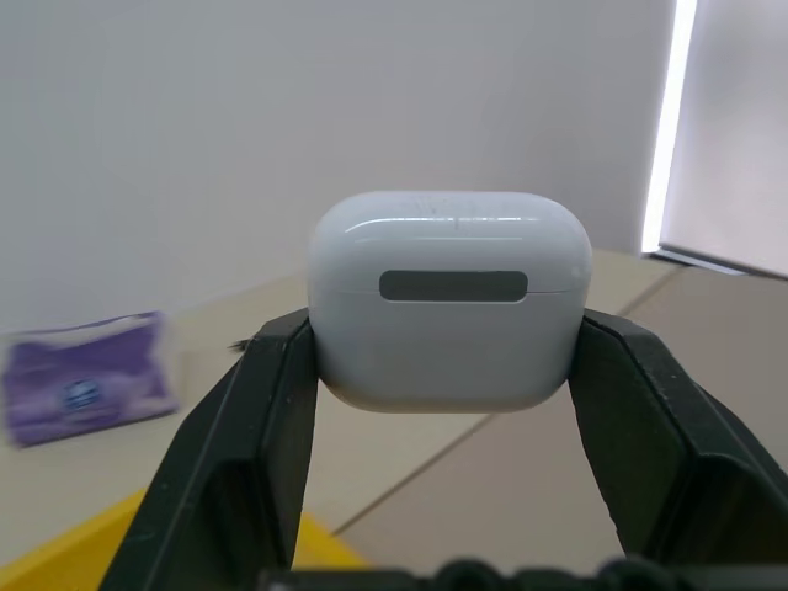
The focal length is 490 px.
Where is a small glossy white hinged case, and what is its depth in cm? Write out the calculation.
Location: (447, 296)
Edge pixels: (309, 302), (584, 302)
Size in the image = 584 - 309 = 275 px
Physical size ≈ 4.8 cm
Distance = focal length * physical size / size in the image = 490 * 4.8 / 275 = 8.6 cm
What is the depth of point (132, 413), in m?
0.364
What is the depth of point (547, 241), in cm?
8.0
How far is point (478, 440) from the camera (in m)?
0.350
